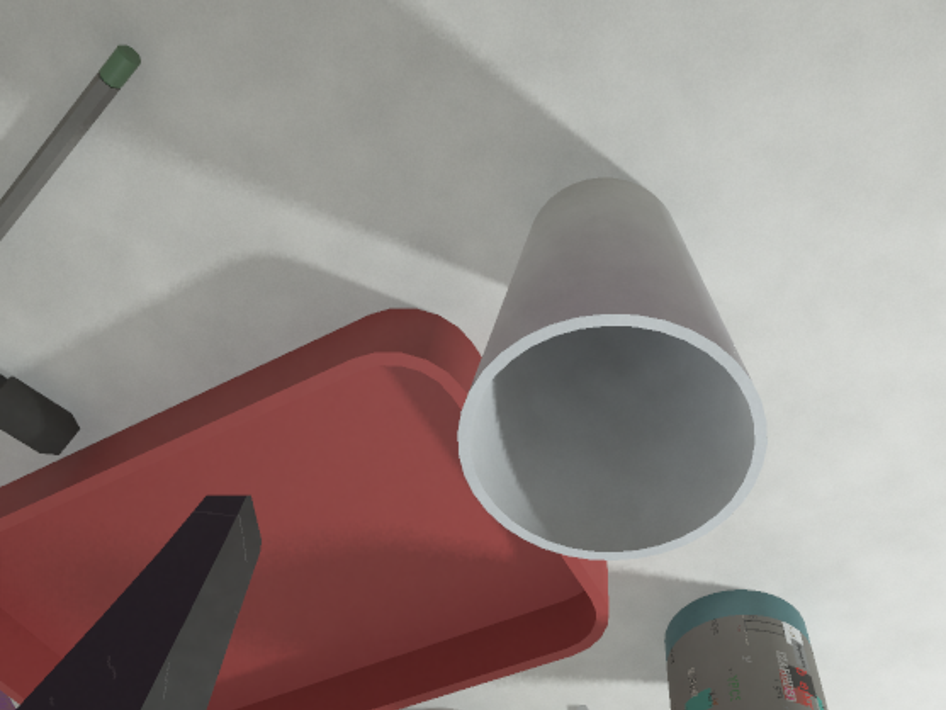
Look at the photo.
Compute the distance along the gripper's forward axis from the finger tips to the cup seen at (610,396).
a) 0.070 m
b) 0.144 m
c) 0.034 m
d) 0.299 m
b) 0.144 m
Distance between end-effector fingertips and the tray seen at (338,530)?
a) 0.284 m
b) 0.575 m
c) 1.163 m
a) 0.284 m
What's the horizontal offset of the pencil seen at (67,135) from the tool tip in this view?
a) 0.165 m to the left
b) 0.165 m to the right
a) 0.165 m to the left
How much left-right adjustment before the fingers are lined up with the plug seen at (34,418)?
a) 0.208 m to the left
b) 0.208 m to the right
a) 0.208 m to the left
